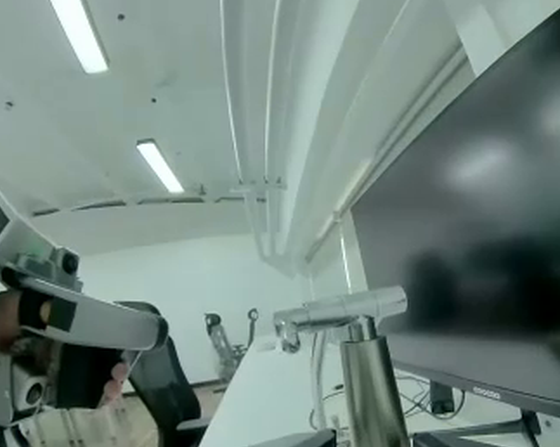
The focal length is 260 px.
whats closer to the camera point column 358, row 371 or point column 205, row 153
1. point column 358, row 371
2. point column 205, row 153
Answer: 1.
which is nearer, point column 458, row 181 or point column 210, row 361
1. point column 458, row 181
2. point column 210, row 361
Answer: 1.
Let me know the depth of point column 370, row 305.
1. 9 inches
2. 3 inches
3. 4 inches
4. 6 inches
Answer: 3.
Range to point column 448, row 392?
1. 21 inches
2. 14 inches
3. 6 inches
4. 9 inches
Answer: 2.
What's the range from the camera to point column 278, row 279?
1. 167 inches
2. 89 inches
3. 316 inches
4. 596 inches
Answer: 1.
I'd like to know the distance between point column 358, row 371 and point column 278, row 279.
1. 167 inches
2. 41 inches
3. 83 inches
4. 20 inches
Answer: 1.
